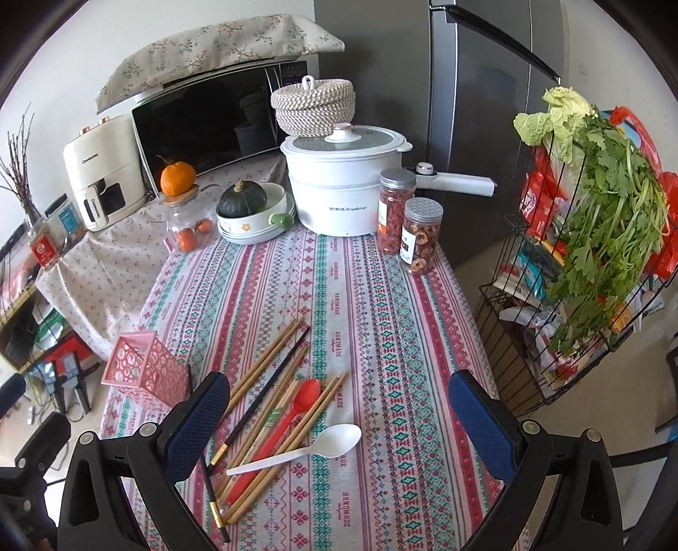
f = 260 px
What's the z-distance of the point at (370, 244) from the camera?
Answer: 481 millimeters
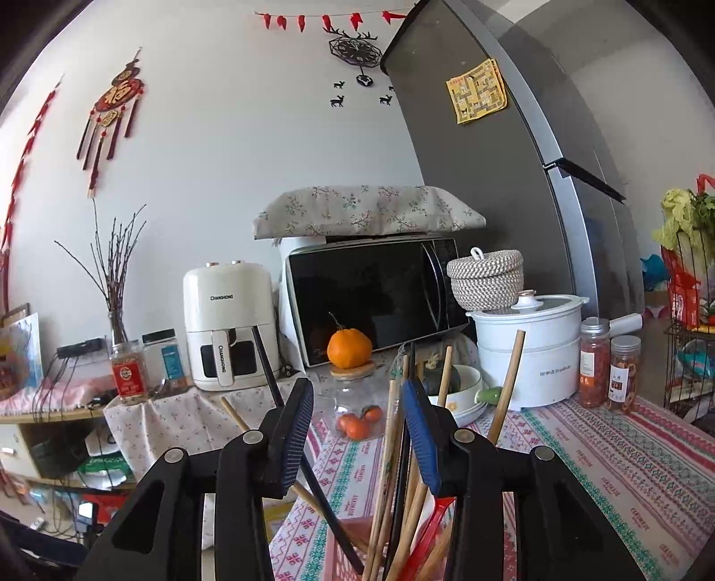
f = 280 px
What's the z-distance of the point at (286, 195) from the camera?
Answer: 524 millimeters
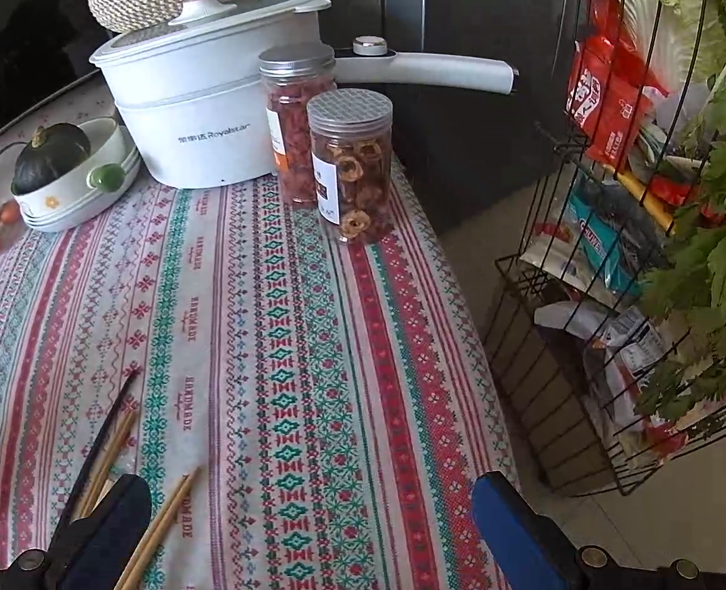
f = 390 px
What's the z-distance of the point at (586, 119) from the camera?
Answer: 249 millimeters
